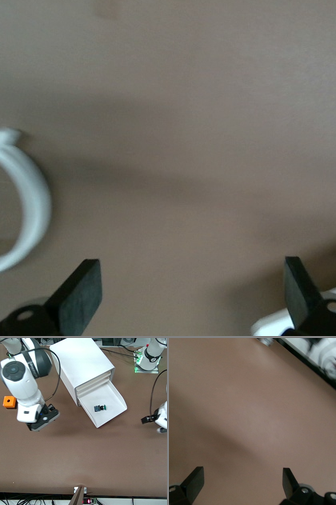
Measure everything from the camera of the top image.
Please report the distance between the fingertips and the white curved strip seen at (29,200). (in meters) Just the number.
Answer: 0.254
